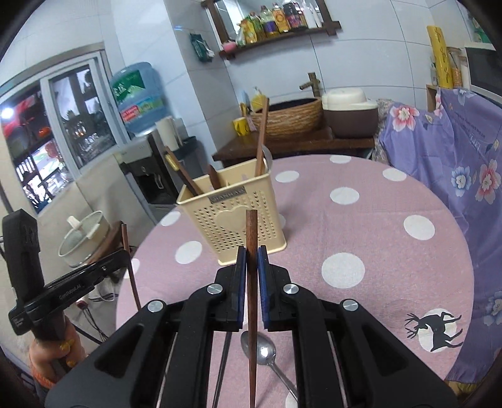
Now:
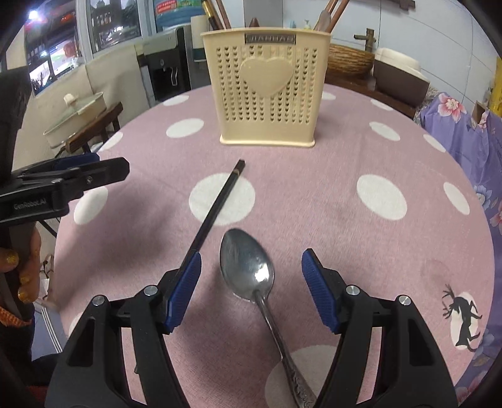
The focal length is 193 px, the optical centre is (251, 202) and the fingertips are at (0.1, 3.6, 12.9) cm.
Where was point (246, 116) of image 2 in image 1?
[231, 246]
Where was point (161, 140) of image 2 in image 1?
[174, 267]
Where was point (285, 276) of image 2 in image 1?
[282, 348]
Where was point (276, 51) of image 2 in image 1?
[234, 202]
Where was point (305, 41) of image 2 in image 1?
[252, 188]
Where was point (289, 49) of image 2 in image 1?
[243, 198]
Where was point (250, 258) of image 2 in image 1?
[258, 344]
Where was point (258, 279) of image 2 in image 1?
[265, 354]
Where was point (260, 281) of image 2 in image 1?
[267, 355]
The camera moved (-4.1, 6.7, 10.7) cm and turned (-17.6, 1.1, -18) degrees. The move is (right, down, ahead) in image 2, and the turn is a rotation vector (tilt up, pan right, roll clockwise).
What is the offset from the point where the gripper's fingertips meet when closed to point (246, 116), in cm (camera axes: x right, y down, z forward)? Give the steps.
Same point in image 1: (231, 246)
Lens distortion: too large to triangulate
Estimated depth ≈ 22.7 cm
Right of the camera ≈ -0.7 cm
Down from the camera ≈ -10.8 cm
Offset = (right, down, depth) - fingertips = (-0.7, -10.8, 22.7) - (0.1, 3.6, 12.9) = (-0.8, -14.4, 9.8) cm
Between the fingers? no
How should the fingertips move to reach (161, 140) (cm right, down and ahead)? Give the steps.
Same point in image 1: (174, 267)
Lens distortion: too large to triangulate
Estimated depth ≈ 28.6 cm
Right of the camera ≈ -15.1 cm
Down from the camera ≈ -10.4 cm
Offset = (right, down, depth) - fingertips = (-15.1, -10.4, 28.6) - (0.1, 3.6, 12.9) = (-15.2, -14.0, 15.7) cm
Between the fingers? no
